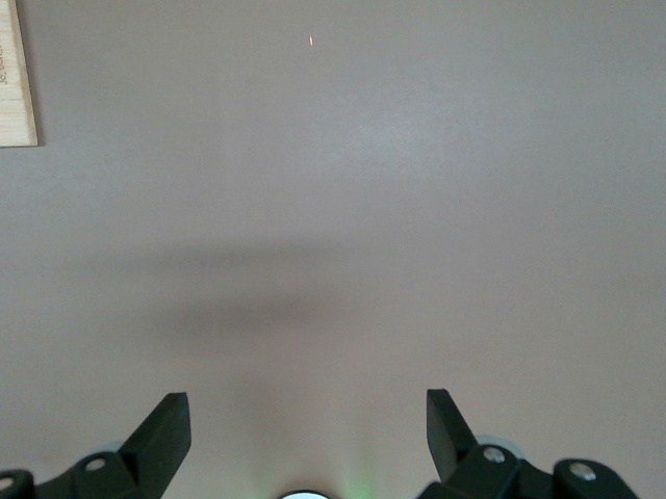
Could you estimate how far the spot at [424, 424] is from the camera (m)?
0.678 m

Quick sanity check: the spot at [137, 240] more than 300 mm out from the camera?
yes

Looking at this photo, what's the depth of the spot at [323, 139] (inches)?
23.6 in

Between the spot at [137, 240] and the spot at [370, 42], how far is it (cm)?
46.2 cm

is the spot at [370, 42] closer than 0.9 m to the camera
yes

